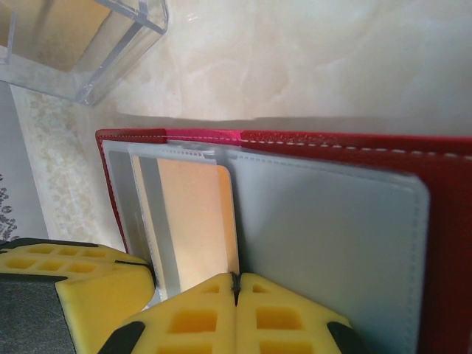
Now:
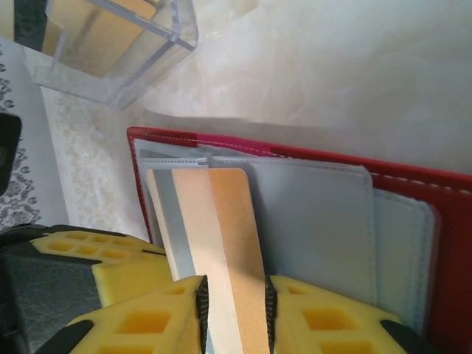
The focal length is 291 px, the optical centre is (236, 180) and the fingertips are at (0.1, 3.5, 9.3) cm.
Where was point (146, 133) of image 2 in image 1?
[115, 135]
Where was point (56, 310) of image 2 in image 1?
[16, 337]
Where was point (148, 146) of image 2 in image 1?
[118, 147]
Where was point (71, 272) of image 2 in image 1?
[31, 292]
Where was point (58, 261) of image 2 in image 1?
[16, 281]
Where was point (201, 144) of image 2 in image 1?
[172, 139]
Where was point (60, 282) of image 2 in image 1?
[19, 305]
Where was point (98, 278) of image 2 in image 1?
[63, 296]
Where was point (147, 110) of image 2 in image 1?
[119, 105]
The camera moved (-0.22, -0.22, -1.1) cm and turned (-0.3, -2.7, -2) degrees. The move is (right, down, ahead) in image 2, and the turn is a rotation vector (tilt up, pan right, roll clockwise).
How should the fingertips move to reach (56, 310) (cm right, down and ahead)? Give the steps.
Same point in image 1: (16, 337)
Lens distortion: small
Corrected for the turn = (16, 337) rotated by (0.3, 2.7, 2) degrees = (32, 323)
Disparity in x = 32 − 56 = -24 px
Pixels from centre = 32 − 236 = -204 px
Depth = (focal length × move right − pixels from centre × move ahead) ÷ disparity = (291 × (-0.22) − (-204) × (-1.1)) ÷ (-24) = (-64.02 − 224.4) ÷ (-24) = -288.42 ÷ (-24) = 12.0 cm
Right of the camera ≈ -7.5 cm
Down from the camera ≈ 5.5 cm
Offset = (right, down, depth) − fingertips = (-7.5, 5.5, 12.0) − (0.1, 3.5, 9.3) = (-7.6, 2.0, 2.7) cm
Is that point where the fingertips would close? no
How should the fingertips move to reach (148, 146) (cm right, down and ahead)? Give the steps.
Same point in image 1: (118, 147)
Lens distortion: too large to triangulate
Depth ≈ 14.2 cm
Right of the camera = (x − centre x) × depth ÷ focal length = (148 − 236) × 14.2 ÷ 291 = -4.3 cm
Down from the camera = (y − centre y) × depth ÷ focal length = (146 − 180) × 14.2 ÷ 291 = -1.7 cm
Offset = (right, down, depth) − fingertips = (-4.3, -1.7, 14.2) − (0.1, 3.5, 9.3) = (-4.4, -5.2, 4.9) cm
Is that point where the fingertips would close? no
